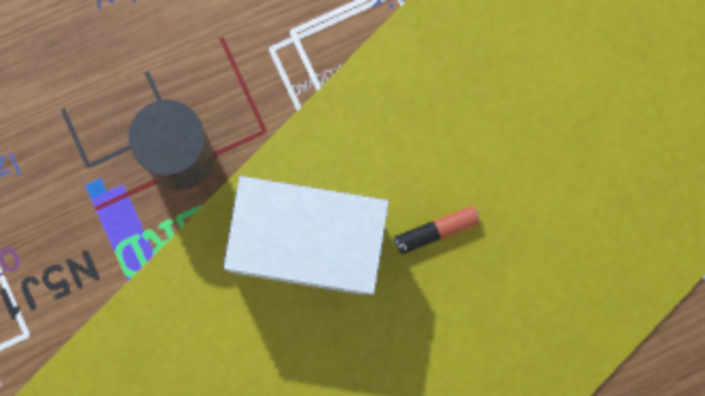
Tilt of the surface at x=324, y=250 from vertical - 90°
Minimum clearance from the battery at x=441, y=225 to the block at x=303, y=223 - 1.0 centimeters
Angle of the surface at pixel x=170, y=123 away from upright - 90°
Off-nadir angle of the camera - 7°
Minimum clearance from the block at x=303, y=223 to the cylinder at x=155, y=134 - 2.2 centimeters
